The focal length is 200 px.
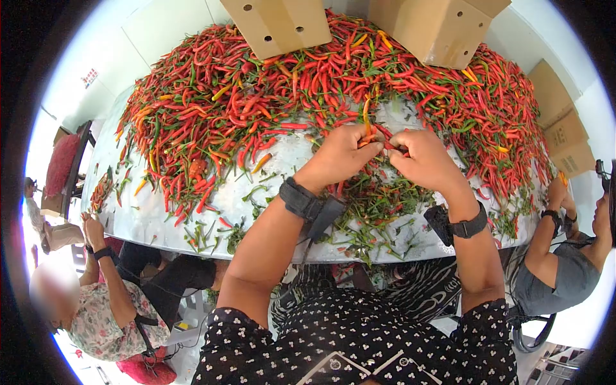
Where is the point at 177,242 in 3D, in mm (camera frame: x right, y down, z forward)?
(-302, 80, 315)

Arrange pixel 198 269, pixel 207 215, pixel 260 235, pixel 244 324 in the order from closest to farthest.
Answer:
1. pixel 244 324
2. pixel 260 235
3. pixel 207 215
4. pixel 198 269

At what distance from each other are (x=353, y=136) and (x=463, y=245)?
0.23 meters

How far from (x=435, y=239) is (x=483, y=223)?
131 millimetres

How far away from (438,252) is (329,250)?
20.9 centimetres

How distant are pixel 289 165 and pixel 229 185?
4.77 inches

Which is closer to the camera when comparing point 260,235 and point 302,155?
point 260,235

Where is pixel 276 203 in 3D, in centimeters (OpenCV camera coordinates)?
(-6.6, -0.1, 26.2)

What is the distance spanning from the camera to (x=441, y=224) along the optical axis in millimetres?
268

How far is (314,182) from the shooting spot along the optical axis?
0.26 m

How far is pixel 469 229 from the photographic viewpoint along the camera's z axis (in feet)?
0.71

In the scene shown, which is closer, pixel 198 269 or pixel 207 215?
pixel 207 215

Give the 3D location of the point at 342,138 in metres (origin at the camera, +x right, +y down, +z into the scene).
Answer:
(0.022, -0.086, 0.250)

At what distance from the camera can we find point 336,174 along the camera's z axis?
259 mm

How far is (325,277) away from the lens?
501mm

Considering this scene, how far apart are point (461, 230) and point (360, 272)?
2.721 feet

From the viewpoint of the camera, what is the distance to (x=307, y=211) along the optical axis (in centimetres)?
28.2

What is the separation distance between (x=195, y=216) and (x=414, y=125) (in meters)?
0.50

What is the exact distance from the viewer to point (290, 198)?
249mm

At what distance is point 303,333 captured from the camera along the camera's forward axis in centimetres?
22.2

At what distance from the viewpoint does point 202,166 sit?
1.095ft

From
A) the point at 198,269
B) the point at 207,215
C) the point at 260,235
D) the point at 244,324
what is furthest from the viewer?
the point at 198,269
